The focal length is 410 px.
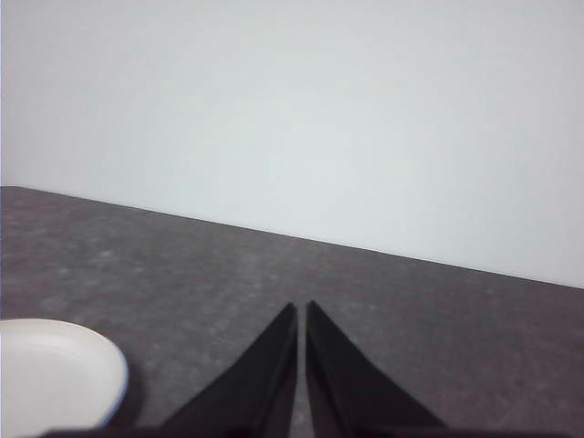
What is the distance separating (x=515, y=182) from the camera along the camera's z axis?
0.671m

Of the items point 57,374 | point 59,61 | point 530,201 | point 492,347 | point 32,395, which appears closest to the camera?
point 32,395

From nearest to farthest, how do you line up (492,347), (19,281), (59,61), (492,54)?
1. (492,347)
2. (19,281)
3. (492,54)
4. (59,61)

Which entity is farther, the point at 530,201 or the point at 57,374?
the point at 530,201

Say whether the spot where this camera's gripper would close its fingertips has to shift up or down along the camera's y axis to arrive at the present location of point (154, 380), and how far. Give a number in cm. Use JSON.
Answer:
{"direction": "down", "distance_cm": 13.4}

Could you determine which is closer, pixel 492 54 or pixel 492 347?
pixel 492 347

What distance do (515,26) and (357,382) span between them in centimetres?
68.2

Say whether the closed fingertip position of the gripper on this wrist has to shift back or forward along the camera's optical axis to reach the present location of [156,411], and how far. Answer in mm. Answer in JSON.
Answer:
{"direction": "forward", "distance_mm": 255}

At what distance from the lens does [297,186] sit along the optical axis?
30.09 inches

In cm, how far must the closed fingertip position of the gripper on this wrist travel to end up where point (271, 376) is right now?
4.2

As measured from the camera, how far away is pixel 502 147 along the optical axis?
0.659 metres

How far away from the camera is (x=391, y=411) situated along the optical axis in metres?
0.070

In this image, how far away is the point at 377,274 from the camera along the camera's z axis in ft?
2.232

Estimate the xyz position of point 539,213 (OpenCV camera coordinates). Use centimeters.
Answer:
(39.3, -0.8, 67.7)

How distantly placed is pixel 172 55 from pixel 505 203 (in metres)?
0.631

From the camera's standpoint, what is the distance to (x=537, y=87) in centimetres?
62.1

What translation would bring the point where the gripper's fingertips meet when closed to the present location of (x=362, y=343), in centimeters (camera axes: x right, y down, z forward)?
(7.6, 12.4, 37.9)

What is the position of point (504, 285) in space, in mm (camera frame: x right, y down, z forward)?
(338, 111, 683)

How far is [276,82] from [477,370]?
1.740 ft

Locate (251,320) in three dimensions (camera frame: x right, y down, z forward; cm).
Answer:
(-6.1, 13.2, 52.8)

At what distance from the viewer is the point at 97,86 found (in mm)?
793

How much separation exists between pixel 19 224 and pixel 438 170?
2.444 feet

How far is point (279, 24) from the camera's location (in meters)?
0.678

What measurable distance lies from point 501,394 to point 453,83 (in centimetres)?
45.0

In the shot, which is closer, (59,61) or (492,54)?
(492,54)

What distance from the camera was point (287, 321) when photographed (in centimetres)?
10.7

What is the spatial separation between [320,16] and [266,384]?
681 mm
